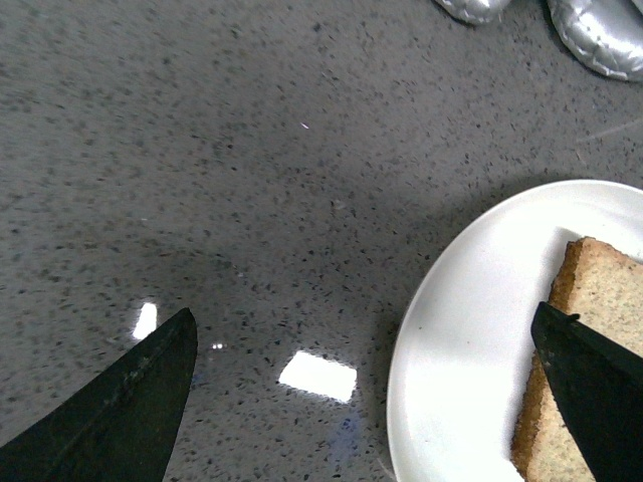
Operator: what depth is the bread near (597, 285) at
Answer in millimetres. Answer in a sentence.
Robot: The camera's distance to the bread near (597, 285) comes out to 173 mm.
